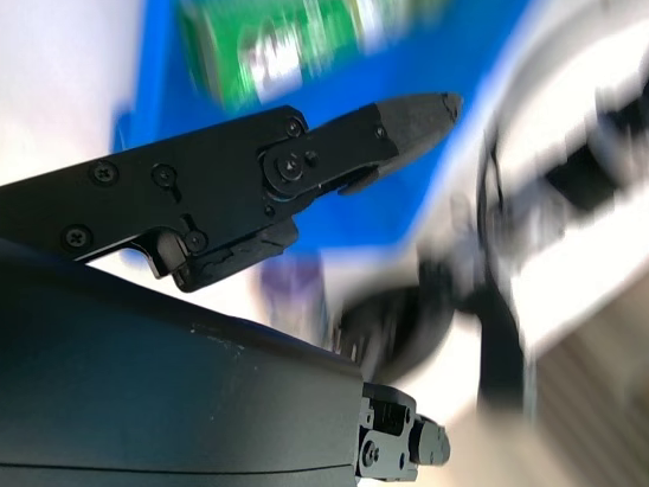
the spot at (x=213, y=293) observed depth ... 373 millimeters
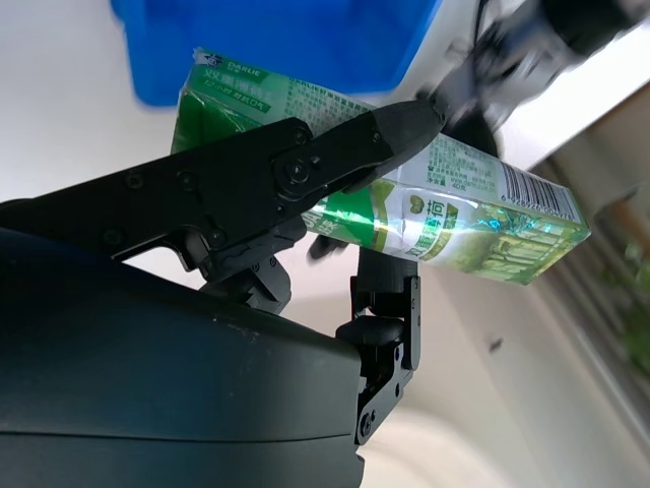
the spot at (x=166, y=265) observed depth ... 496 millimeters
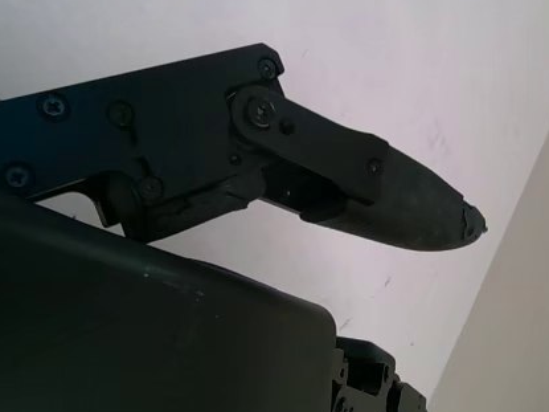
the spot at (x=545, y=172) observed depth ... 578 millimeters
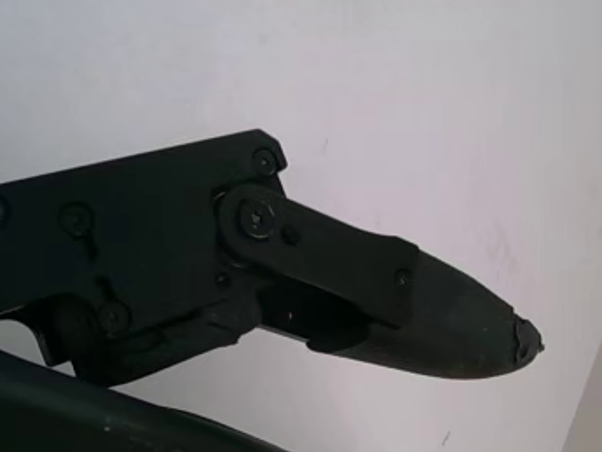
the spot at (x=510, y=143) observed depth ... 392 millimeters
